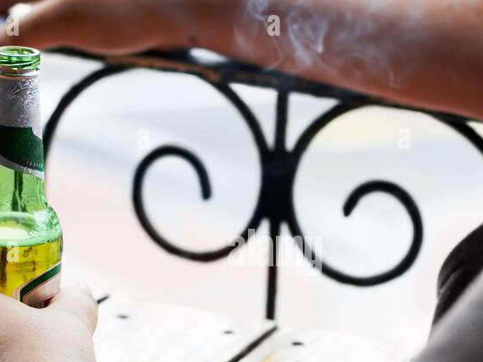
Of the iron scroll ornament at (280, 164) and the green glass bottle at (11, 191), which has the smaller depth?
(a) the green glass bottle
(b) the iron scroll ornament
(a)
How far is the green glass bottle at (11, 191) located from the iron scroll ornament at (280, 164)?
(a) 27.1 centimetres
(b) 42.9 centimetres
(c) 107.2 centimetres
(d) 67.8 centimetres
(b)
